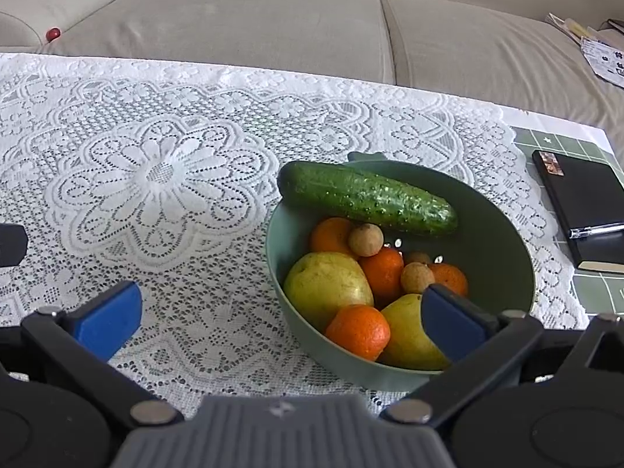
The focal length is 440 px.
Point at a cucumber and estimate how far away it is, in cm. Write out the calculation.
Pixel: (367, 198)
Edge pixels: (363, 223), (374, 171)
Span in pixels = sqrt((374 - 363)^2 + (223 - 171)^2) = 53 px
Real span ≈ 3.9 cm
Depth = focal length * real span / span in pixels = 440 * 3.9 / 53 = 32.4 cm
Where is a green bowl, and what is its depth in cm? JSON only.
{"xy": [492, 250], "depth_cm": 32.4}
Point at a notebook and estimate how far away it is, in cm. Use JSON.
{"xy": [591, 210], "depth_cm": 43.0}
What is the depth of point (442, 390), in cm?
6.2
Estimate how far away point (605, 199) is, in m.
0.447
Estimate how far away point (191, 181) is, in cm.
46.0
